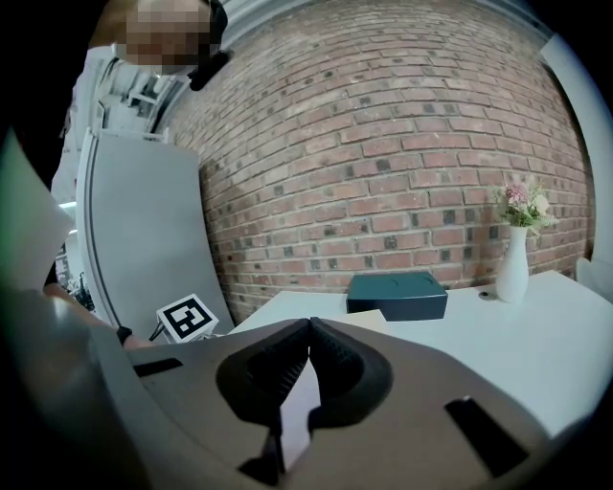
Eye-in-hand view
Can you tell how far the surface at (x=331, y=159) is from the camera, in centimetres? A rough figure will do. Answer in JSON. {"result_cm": 44}
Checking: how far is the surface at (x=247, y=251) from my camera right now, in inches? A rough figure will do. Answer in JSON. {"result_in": 26}
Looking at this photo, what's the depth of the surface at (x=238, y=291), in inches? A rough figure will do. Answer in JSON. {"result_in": 30}
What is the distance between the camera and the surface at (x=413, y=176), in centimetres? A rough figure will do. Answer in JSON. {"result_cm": 36}
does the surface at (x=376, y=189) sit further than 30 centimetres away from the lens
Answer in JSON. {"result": true}
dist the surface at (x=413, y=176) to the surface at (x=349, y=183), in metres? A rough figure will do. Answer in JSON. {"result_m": 0.20}
